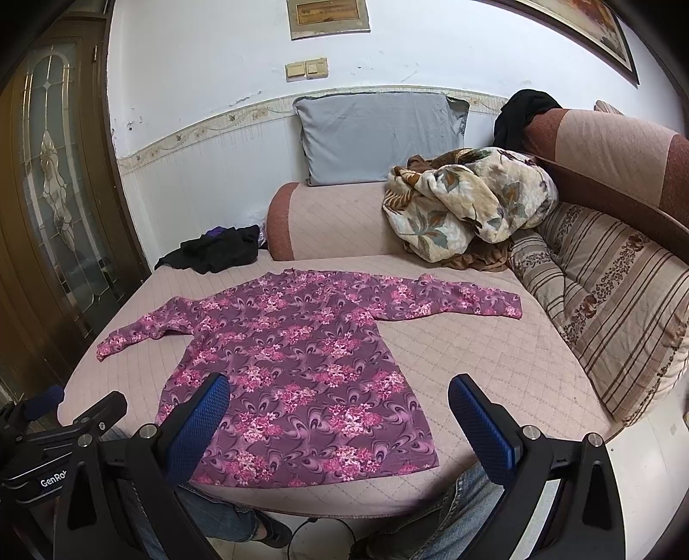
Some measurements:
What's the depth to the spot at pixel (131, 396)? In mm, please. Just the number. 388
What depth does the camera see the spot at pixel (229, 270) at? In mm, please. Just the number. 809
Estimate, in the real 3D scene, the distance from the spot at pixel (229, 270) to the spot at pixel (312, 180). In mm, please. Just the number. 435
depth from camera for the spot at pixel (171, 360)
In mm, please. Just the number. 482
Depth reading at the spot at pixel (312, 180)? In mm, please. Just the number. 895
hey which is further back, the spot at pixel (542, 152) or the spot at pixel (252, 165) spot at pixel (252, 165)
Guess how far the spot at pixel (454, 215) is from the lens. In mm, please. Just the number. 648
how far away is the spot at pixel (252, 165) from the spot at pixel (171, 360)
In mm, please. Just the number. 847
